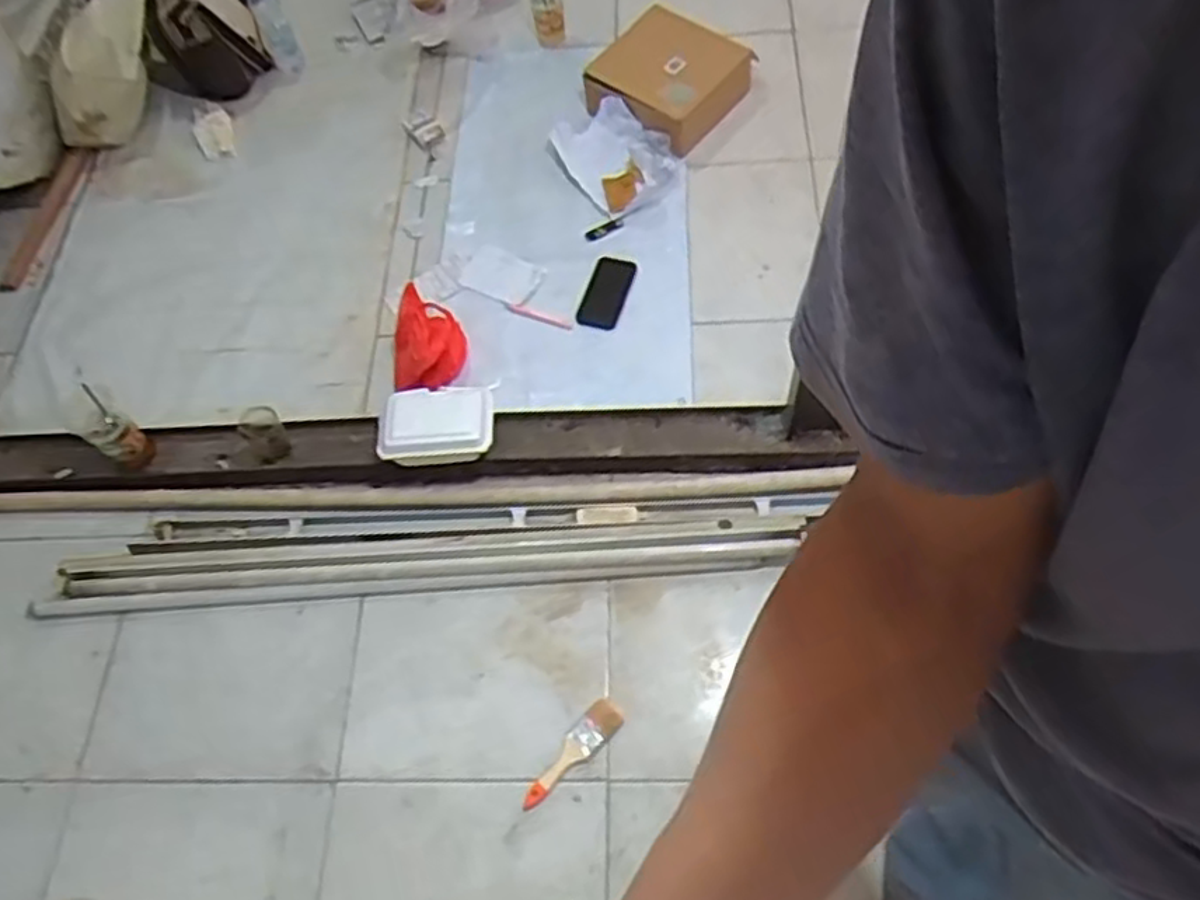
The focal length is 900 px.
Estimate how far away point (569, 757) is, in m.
1.309
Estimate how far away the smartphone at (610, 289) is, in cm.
173.5
